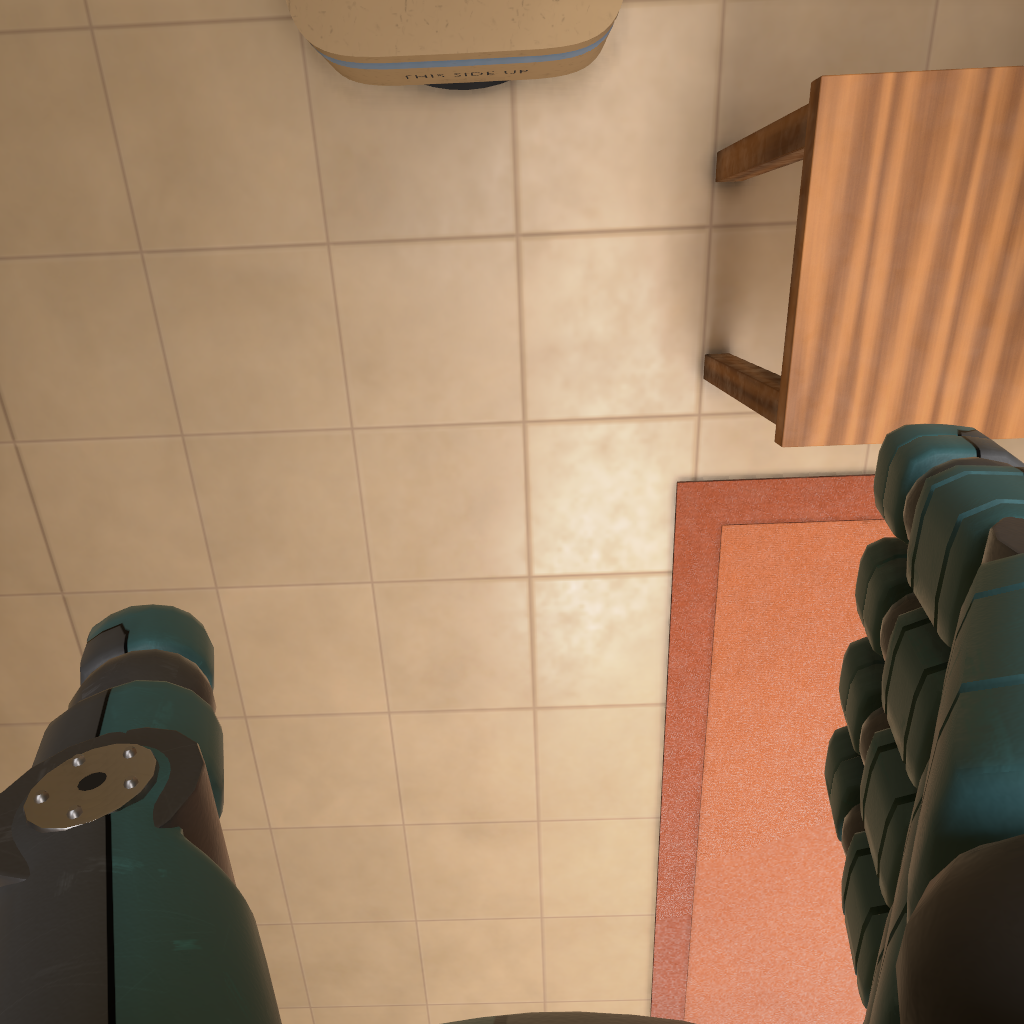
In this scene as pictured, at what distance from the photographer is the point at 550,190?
122.5 cm

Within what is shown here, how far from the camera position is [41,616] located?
5.087 feet

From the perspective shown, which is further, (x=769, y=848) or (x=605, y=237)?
(x=769, y=848)

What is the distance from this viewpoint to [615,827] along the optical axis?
69.74 inches

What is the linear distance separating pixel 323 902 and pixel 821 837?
138.0cm

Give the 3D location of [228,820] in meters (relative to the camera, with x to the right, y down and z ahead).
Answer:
(-0.757, 0.824, 1.769)

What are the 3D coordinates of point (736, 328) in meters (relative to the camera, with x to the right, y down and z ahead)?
(0.444, -0.363, 1.311)

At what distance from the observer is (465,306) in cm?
129.9

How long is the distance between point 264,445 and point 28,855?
1397 mm

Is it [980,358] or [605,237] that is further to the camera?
[605,237]

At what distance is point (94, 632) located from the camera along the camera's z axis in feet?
0.529

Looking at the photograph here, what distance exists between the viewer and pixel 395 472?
1421 millimetres

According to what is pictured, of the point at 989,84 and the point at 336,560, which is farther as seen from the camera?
the point at 336,560

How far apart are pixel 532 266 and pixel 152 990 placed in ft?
4.298

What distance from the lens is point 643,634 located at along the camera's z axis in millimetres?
1560

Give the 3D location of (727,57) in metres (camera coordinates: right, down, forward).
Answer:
(0.374, -0.789, 1.150)

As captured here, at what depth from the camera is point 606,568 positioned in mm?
1499

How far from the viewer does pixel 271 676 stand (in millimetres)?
1607

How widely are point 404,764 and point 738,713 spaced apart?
0.847 m

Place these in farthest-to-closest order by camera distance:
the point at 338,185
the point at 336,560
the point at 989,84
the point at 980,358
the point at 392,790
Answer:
1. the point at 392,790
2. the point at 336,560
3. the point at 338,185
4. the point at 980,358
5. the point at 989,84

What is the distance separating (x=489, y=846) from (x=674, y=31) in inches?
74.21

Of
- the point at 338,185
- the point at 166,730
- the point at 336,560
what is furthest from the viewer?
the point at 336,560

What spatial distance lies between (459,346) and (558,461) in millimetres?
314
